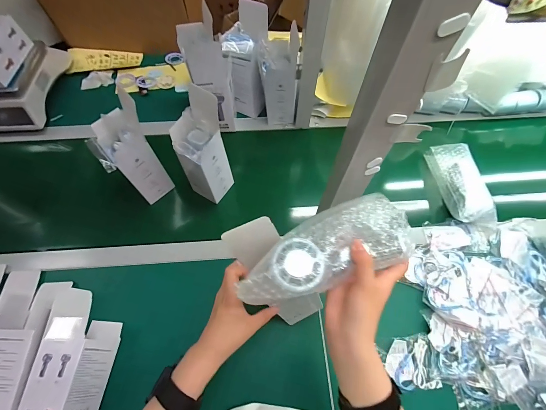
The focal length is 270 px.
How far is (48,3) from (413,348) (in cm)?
119.7

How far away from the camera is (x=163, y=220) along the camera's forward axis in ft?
3.256

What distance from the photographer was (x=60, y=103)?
2.484 feet

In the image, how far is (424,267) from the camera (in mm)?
542

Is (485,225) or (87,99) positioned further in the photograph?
(87,99)

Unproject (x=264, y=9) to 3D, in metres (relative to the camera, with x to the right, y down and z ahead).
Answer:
(-0.017, -0.400, 0.553)

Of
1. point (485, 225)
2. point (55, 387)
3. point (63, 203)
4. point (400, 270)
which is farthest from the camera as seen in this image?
point (63, 203)

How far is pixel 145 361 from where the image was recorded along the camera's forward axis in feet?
1.696

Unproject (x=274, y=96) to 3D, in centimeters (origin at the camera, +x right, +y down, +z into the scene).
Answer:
(0.4, -25.4, 62.9)

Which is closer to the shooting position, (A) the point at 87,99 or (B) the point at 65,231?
(A) the point at 87,99

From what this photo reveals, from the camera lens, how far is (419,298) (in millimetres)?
520

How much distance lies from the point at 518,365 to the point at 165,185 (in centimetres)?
76.2

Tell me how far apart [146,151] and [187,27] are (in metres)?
0.305

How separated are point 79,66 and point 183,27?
1.488 ft

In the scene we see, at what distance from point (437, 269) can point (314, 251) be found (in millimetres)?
373

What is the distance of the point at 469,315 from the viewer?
1.579ft

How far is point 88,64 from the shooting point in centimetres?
83.1

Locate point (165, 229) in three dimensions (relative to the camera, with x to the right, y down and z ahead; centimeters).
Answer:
(-40.0, 8.9, 100.5)

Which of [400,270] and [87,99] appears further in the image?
[87,99]

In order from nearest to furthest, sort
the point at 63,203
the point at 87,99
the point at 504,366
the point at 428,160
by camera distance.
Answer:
1. the point at 504,366
2. the point at 428,160
3. the point at 87,99
4. the point at 63,203

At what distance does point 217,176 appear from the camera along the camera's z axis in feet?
1.847

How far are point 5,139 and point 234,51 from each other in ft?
2.151

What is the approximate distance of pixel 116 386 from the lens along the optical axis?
1.566ft
